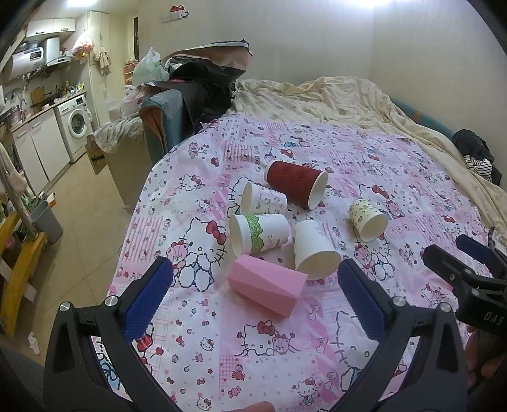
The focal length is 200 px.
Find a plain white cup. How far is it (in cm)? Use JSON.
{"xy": [313, 249], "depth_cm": 25.2}
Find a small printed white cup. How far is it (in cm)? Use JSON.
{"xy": [264, 199], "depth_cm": 33.6}
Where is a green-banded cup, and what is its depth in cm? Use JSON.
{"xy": [260, 234], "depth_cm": 28.0}
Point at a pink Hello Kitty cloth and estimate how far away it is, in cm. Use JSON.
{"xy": [285, 348], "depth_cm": 19.7}
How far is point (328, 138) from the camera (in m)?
0.701
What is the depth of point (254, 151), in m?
0.560
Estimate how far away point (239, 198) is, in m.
0.412
